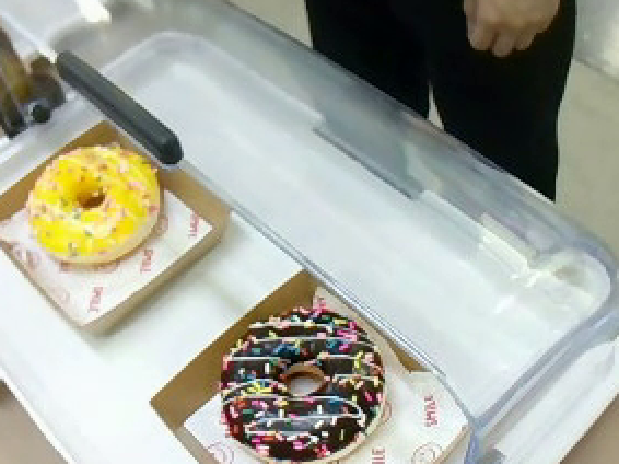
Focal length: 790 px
If the yellow donut at [95, 202] were picked up and set down at the chocolate donut at [318, 346], which way would it have moved across the image: left or right? right
Fingers open to 18 cm. Is the chocolate donut at [318, 346] too wide for them? Reply YES or NO. NO.
Would the yellow donut at [95, 202] turn out too wide for fingers spreading to 5 cm? Reply YES or NO. YES.
Looking from the chocolate donut at [318, 346] in the image, is the yellow donut at [95, 202] up or down? up
